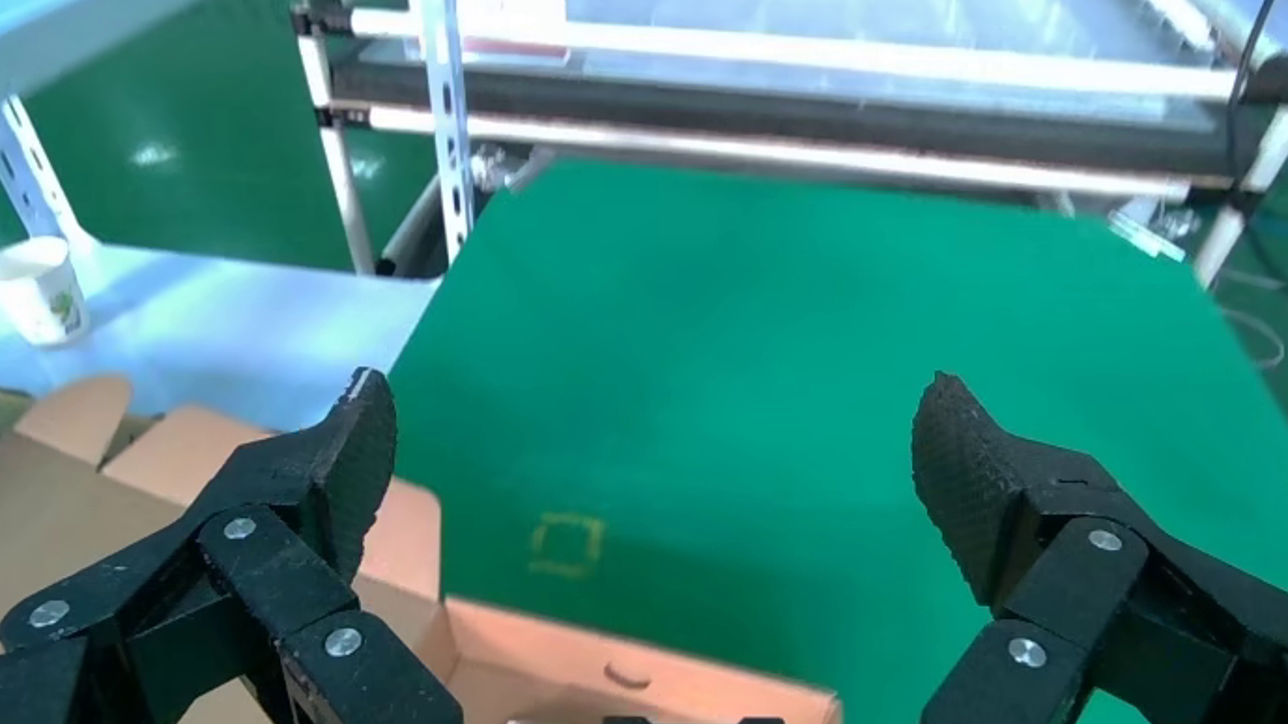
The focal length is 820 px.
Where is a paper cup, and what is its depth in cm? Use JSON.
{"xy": [27, 277], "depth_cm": 72.0}
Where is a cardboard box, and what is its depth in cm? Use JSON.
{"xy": [32, 513], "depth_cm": 35.9}
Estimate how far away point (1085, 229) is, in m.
0.728
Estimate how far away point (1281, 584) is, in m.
0.445
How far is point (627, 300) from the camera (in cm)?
63.6
